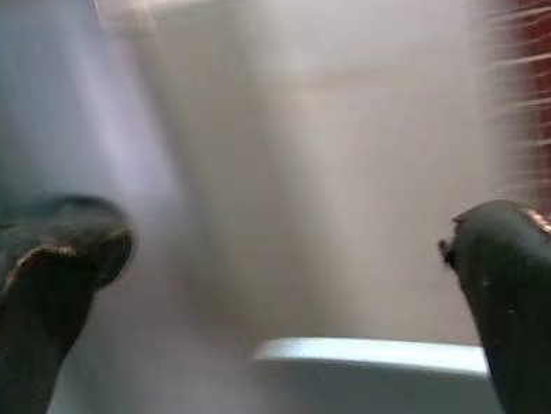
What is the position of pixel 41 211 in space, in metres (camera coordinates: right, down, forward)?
(-0.041, 0.001, 0.097)

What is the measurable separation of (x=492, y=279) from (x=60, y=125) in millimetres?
74

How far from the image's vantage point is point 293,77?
88.2 centimetres

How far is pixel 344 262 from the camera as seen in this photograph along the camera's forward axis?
3.172 ft

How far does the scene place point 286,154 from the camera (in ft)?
2.724

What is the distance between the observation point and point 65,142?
96mm

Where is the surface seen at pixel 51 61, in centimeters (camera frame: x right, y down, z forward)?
(-3.8, -2.4, 9.2)

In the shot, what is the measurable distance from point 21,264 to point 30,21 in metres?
0.044

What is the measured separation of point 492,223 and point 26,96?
0.079 m

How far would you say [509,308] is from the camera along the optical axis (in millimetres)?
82

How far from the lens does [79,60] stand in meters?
0.093

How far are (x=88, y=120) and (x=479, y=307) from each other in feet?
0.236

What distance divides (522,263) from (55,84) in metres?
0.078

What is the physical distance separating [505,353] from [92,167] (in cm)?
7.2

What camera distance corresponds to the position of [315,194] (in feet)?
2.936

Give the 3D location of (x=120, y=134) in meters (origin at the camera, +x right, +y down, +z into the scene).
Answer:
(-0.028, -0.013, 0.099)

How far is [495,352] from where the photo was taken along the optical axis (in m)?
0.087

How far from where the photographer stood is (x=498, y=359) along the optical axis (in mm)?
85
